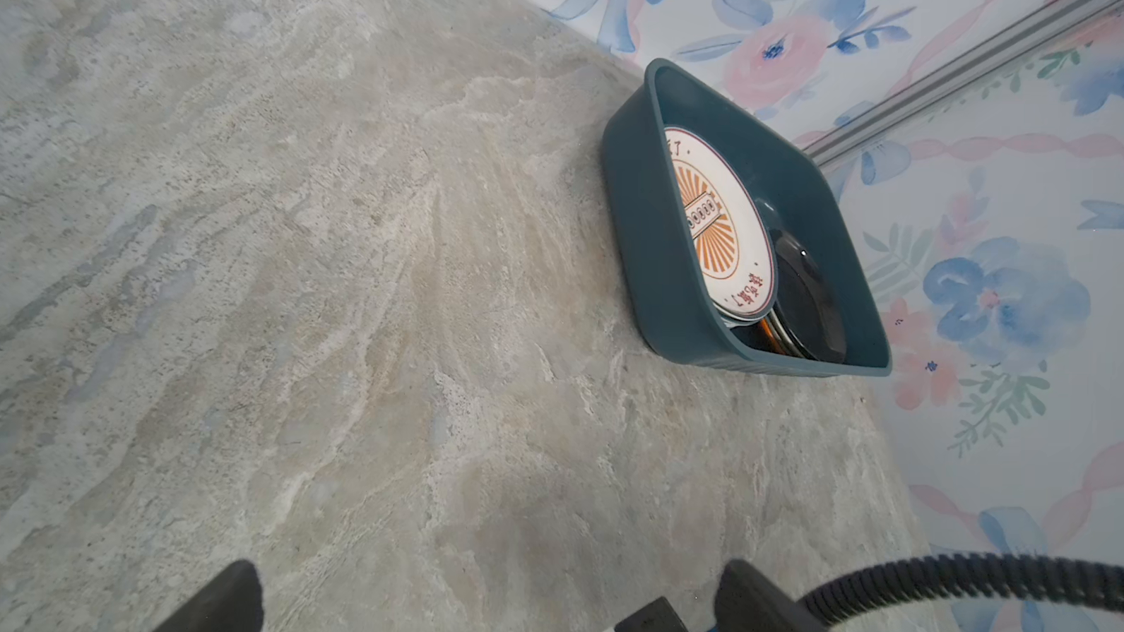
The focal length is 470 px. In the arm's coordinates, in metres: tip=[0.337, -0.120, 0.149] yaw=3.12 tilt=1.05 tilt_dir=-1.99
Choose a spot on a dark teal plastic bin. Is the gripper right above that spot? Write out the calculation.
Dark teal plastic bin: pixel (682, 326)
Where the gripper would land: (311, 568)
Gap right in the image ~ 0.221 m
Gap up in the image ~ 0.140 m
Image right, in the arm's axes = (cos(yaw), sin(yaw)) = (cos(3.12), sin(3.12)) = (-1.000, 0.022)
Image up, in the arm's axes = (-sin(yaw), cos(yaw)) = (-0.022, -1.000)
Move = gap right * image right + gap up * image up = 0.221 * (-1.000, 0.022) + 0.140 * (-0.022, -1.000) = (-0.224, -0.135) m
New position = tip + move = (0.337, -0.120) + (-0.224, -0.135) = (0.113, -0.255) m
Distance to move = sqrt((-0.224)**2 + (-0.135)**2) = 0.262 m
Lined up (within 0.02 m)? 0.262 >= 0.02, so no
